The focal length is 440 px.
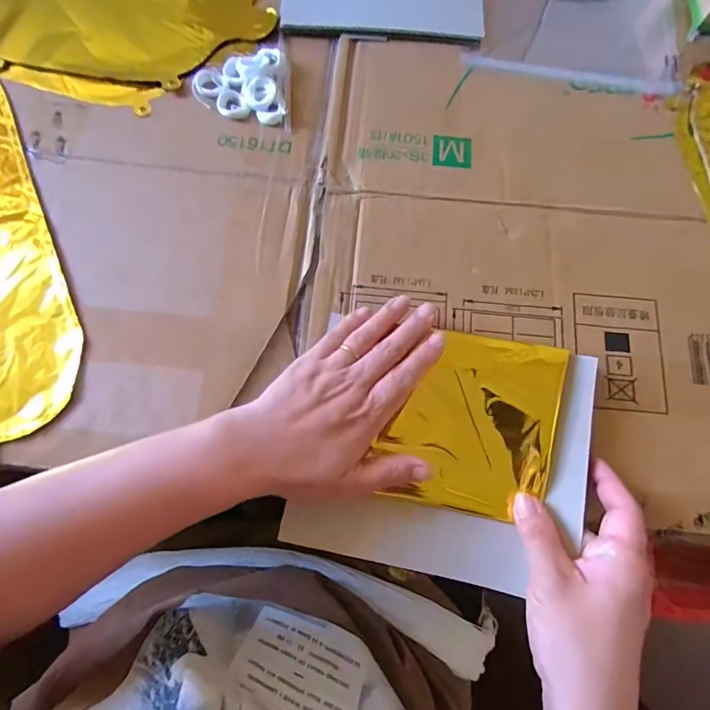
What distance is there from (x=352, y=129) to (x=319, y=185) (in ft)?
0.217

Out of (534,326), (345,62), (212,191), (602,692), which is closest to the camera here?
(602,692)

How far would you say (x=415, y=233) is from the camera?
1.175 ft

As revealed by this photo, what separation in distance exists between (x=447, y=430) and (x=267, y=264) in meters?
0.188

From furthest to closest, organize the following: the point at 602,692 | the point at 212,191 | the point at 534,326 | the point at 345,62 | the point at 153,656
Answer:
the point at 345,62 > the point at 212,191 > the point at 534,326 > the point at 153,656 > the point at 602,692

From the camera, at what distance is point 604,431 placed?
317mm

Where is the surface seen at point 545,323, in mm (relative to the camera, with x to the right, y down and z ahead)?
(146, -24, 335)

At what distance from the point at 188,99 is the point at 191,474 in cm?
33.9

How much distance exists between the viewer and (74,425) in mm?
307

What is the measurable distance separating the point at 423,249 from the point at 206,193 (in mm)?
189

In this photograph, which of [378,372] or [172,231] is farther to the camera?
[172,231]

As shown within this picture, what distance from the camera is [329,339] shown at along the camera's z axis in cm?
30.6

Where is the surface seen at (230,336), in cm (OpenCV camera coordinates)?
(-9.4, -1.4, 33.1)

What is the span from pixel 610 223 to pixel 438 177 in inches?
5.79

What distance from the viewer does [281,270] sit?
0.346 m

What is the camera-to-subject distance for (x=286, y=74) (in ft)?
1.336

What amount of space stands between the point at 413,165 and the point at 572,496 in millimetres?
288

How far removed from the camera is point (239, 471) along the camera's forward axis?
254 mm

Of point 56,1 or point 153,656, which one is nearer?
point 153,656

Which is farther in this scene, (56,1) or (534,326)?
(56,1)

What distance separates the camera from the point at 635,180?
0.377m

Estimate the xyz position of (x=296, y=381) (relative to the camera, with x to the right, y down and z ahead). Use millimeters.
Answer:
(-38, 17, 284)

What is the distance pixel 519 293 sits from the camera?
342 mm
